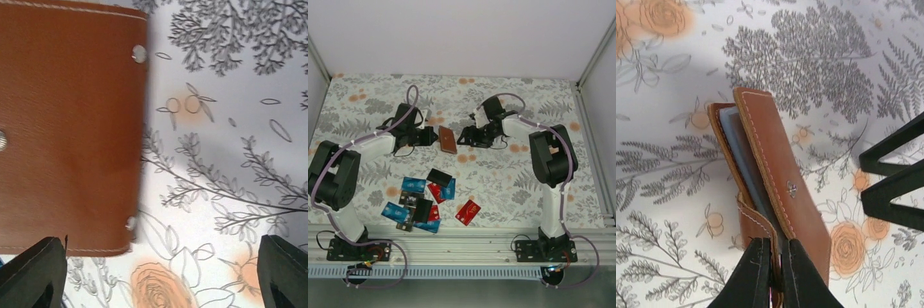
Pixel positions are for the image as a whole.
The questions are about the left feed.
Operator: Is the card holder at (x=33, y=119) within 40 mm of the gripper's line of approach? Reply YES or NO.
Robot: NO
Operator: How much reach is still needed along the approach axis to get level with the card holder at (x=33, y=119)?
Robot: Around 3 cm to go.
